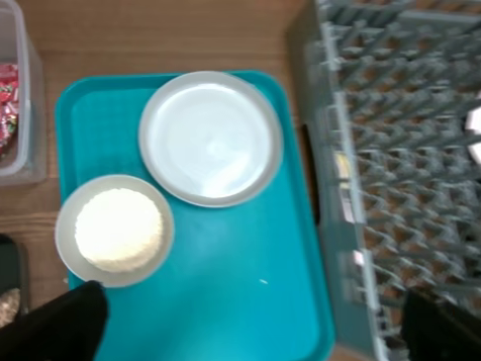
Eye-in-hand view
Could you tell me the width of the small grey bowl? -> 121 millimetres
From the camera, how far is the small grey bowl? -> 376 millimetres
